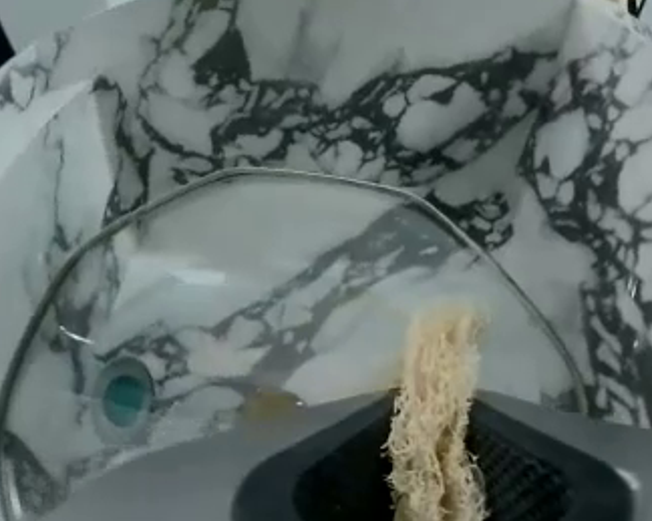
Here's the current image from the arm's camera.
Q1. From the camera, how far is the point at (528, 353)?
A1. The depth is 15.1 centimetres.

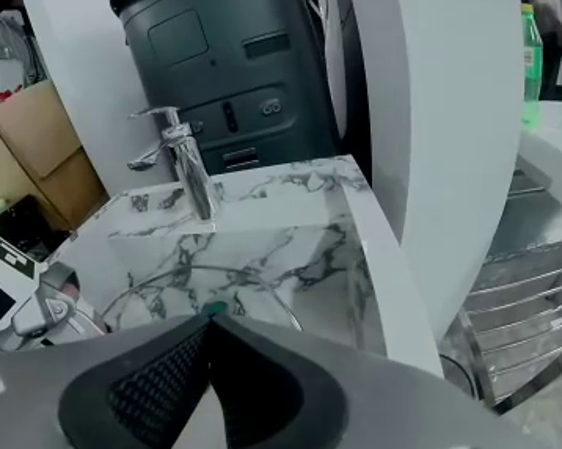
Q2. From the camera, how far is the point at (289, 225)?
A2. The depth is 31.6 centimetres.

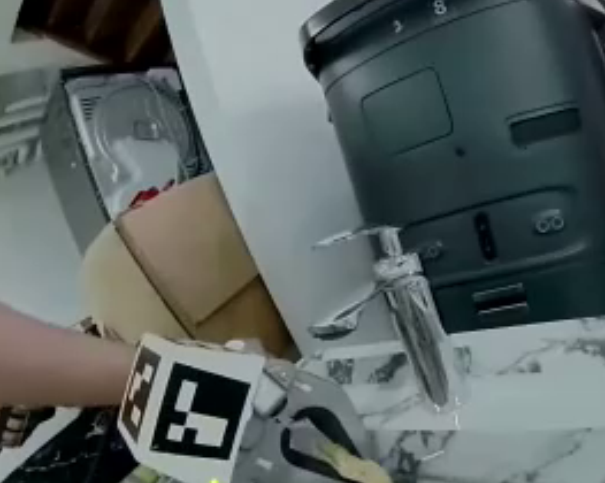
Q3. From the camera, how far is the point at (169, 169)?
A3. The depth is 169.4 centimetres.

